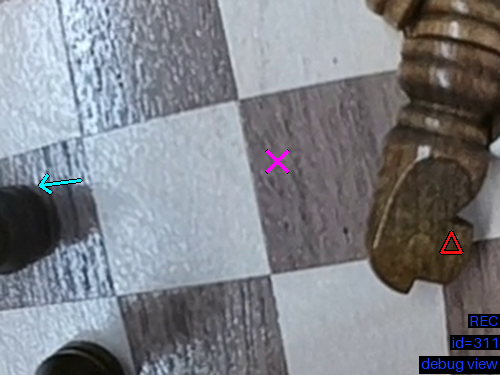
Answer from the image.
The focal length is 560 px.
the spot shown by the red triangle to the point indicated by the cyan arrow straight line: 0.07 meters
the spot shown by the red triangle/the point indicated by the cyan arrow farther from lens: The point indicated by the cyan arrow
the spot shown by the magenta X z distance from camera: 0.09 meters
